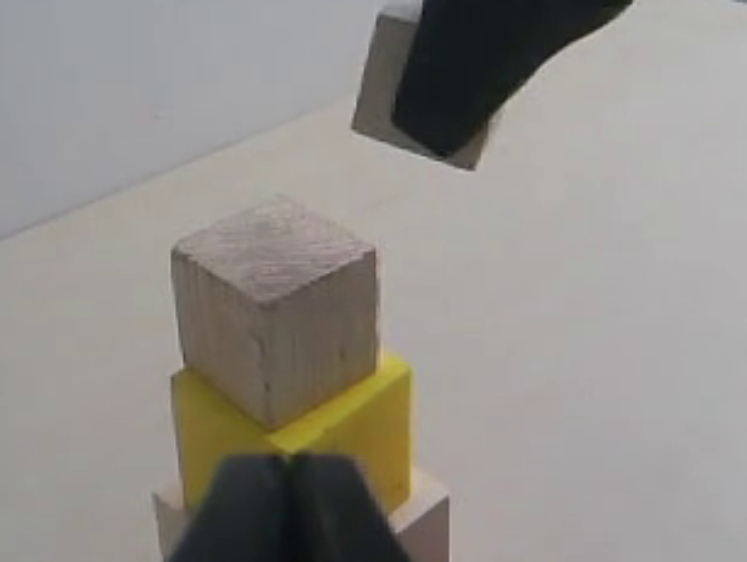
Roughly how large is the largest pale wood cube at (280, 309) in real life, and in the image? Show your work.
Real size ≈ 7.3 cm
Edge pixels: (184, 354), (375, 266)
Apparent size = √((375 − 184)² + (354 − 266)²) = 210 px
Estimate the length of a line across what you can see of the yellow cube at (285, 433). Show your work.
Real size ≈ 8.2 cm
Edge pixels: (176, 433), (408, 433)
Apparent size = 408 − 176 = 232 px
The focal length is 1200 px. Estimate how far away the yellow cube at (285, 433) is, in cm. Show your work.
Distance from the camera = focal length × real size ÷ apparent size = 1200 × 8.2 ÷ 232 = 42.4 cm
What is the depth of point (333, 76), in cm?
92.5
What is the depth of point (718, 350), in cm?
63.7
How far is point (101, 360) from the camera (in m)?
0.661
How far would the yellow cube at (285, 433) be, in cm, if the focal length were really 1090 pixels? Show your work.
Distance from the camera = focal length × real size ÷ apparent size = 1090 × 8.2 ÷ 232 = 38.5 cm
